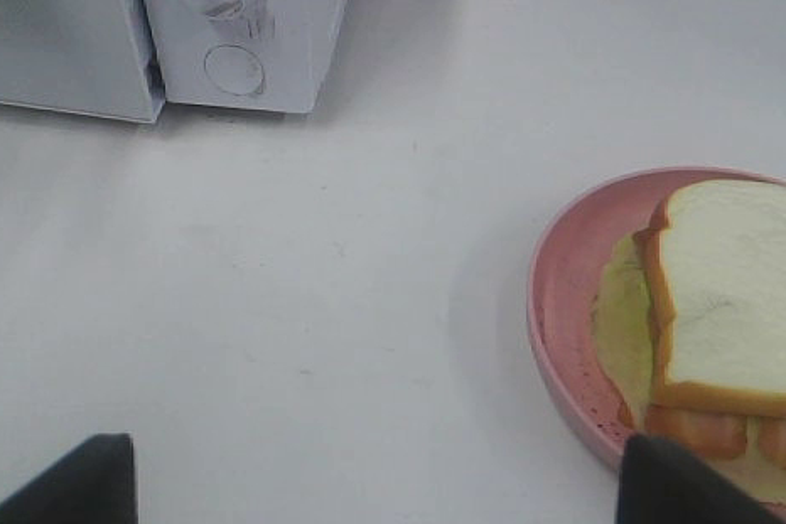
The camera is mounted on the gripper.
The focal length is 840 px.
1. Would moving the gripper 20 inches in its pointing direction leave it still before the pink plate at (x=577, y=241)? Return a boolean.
false
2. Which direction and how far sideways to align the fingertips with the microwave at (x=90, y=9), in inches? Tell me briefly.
Estimate: 6.2 inches left.
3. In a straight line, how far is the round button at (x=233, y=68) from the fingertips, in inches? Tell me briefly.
roughly 16.5 inches
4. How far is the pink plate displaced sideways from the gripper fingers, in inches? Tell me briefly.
Something like 4.4 inches right.
